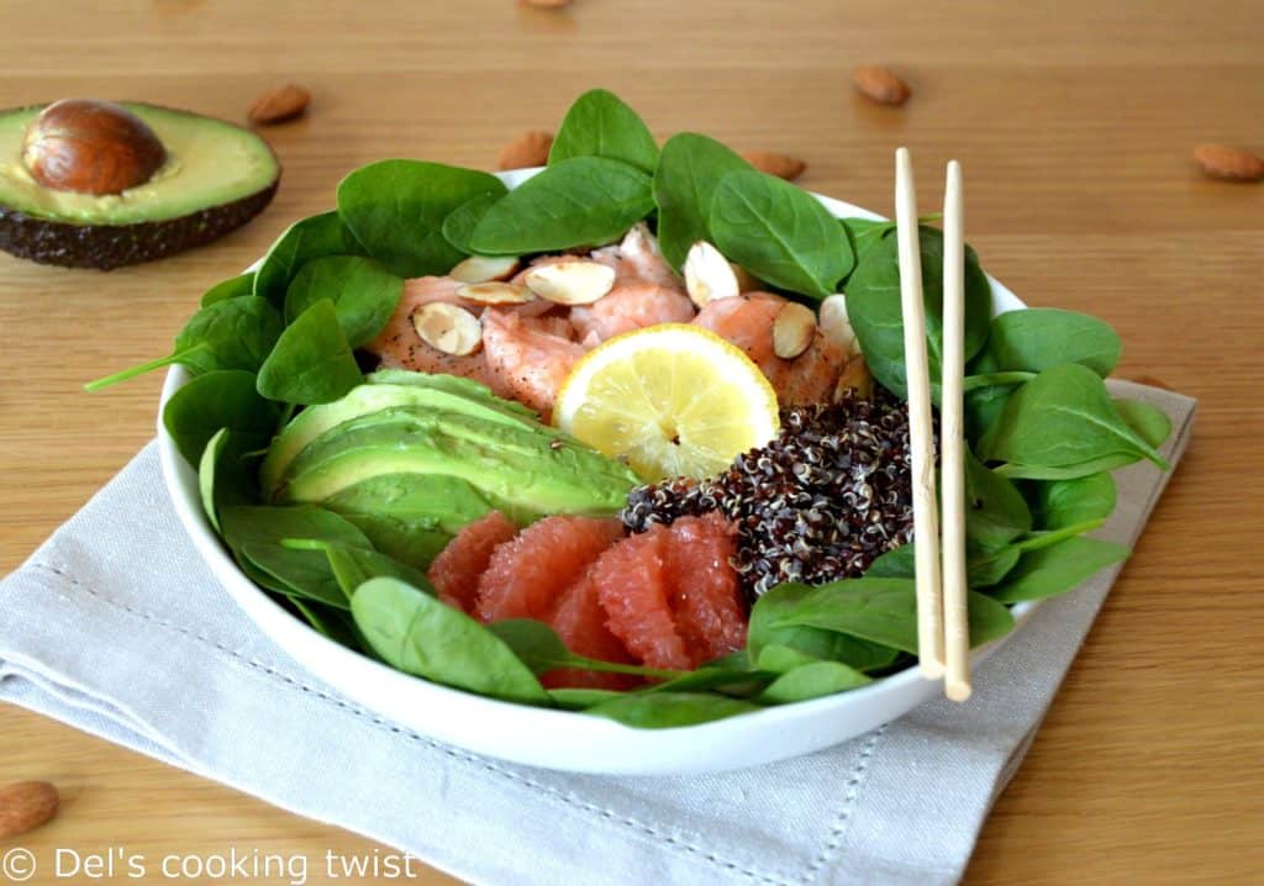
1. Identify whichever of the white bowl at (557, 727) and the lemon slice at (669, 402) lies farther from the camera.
That's the lemon slice.
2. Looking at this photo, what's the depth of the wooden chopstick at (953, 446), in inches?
22.9in or so.
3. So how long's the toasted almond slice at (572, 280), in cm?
Probably 2.7cm.
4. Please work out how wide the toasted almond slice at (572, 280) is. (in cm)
Maybe 1.3cm.
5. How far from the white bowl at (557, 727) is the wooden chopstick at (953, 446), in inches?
Somewhere around 5.2in.
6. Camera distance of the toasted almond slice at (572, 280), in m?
Looks like 0.705m.
